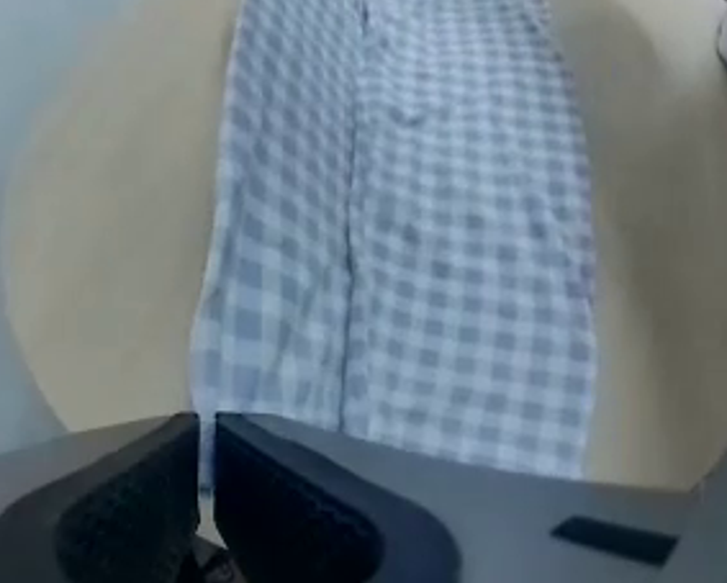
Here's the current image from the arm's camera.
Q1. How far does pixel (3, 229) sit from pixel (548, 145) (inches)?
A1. Approximately 22.3 in.

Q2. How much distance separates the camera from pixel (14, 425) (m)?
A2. Approximately 0.603 m.

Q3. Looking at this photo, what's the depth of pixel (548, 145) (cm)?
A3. Approximately 30.7 cm.

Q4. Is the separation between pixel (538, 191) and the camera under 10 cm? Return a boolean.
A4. False

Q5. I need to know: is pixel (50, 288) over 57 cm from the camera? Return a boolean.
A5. False

